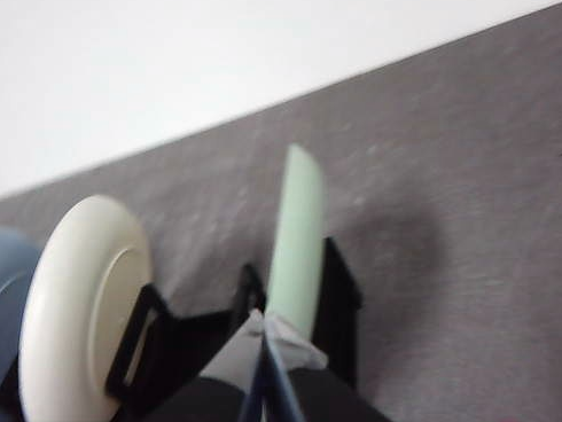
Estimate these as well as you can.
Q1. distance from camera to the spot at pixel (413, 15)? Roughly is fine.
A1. Around 68 cm.

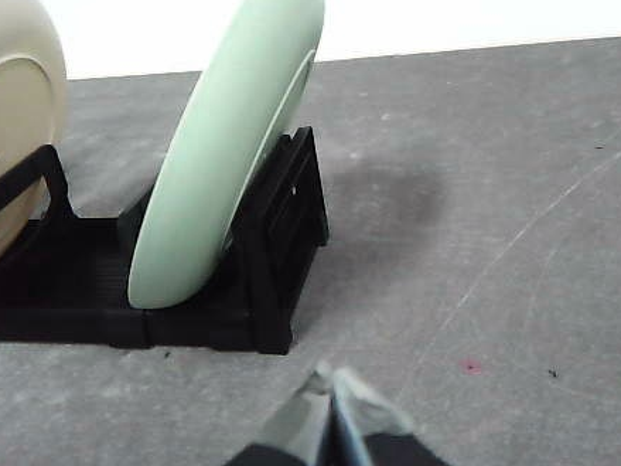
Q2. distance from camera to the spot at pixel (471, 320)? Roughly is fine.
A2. Around 33 cm.

